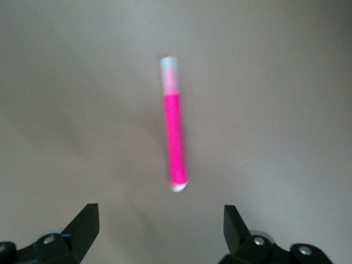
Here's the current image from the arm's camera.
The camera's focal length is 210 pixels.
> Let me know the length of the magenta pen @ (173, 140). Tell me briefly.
Around 134 mm, longest side.
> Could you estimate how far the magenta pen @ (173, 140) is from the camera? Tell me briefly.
Maybe 210 mm.
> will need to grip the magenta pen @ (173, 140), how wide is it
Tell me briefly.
That'd be about 16 mm.
